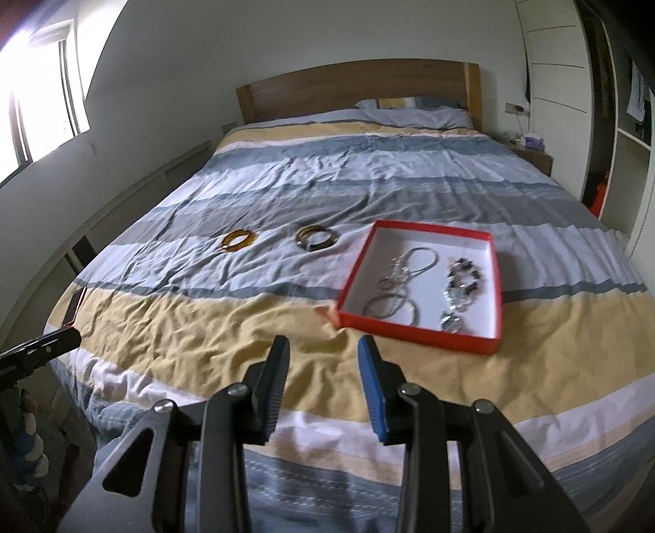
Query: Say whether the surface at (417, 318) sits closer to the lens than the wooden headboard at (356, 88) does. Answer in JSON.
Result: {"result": true}
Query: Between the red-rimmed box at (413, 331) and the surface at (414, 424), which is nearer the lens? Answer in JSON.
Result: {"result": "surface at (414, 424)"}
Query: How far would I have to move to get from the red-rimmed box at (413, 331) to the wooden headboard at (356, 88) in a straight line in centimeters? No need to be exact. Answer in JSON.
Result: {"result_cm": 179}
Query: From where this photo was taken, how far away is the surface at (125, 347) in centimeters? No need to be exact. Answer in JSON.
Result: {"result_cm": 34}
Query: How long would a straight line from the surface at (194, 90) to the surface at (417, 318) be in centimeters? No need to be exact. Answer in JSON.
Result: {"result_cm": 246}
